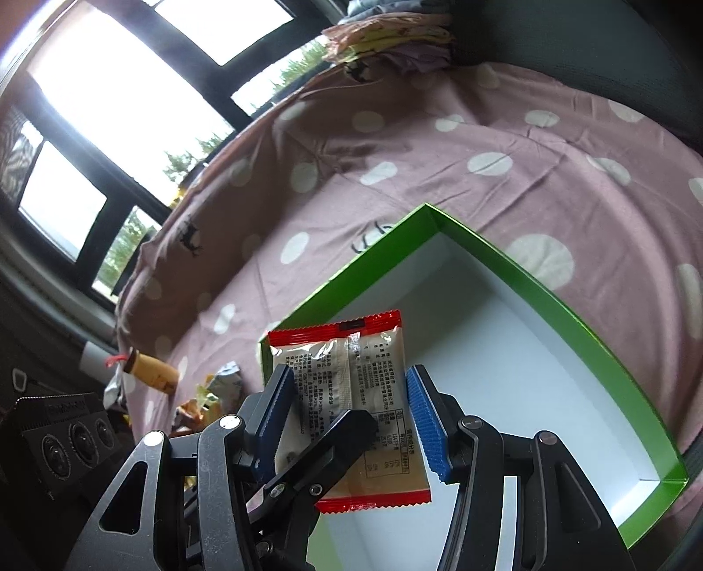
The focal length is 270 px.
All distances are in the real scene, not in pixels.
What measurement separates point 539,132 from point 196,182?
0.766 m

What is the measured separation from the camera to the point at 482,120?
36.4 cm

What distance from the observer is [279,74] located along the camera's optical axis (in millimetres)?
940

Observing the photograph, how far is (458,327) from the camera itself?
21.0 centimetres

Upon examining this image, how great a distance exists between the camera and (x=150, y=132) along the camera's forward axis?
0.833 meters

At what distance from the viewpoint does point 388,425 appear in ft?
0.352

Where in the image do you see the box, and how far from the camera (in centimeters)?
(549, 299), 11.1 centimeters

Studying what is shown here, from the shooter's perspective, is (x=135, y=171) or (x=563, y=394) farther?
(x=135, y=171)

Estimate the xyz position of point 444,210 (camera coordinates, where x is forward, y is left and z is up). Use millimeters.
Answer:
(300, -115, 109)

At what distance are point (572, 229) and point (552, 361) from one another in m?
0.139

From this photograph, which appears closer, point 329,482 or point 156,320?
point 329,482

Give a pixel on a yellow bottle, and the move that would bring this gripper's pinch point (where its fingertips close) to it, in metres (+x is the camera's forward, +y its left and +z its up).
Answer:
(150,374), offset (0.335, 0.440, -0.126)

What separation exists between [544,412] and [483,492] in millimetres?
134

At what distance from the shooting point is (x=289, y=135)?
51.5cm

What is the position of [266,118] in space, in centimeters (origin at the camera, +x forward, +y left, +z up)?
(52.9, 20.1, 44.2)

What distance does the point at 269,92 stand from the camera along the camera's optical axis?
38.63 inches

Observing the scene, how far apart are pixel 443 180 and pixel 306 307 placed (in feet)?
0.850

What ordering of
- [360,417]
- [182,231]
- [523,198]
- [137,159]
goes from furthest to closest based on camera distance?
[137,159]
[182,231]
[523,198]
[360,417]

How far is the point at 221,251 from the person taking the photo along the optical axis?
0.601 m
